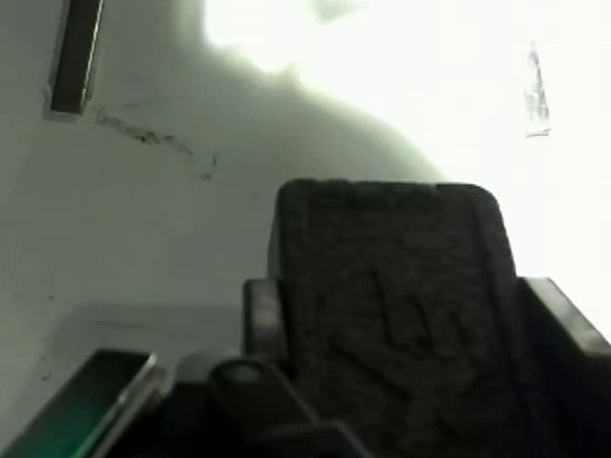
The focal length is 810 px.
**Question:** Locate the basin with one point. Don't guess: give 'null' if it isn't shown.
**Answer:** null

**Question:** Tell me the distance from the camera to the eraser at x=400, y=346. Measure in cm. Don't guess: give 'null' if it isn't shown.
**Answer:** Around 14.8cm.

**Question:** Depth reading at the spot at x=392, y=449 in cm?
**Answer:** Around 13.5cm.

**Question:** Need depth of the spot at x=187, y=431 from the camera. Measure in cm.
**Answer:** Around 11.5cm.

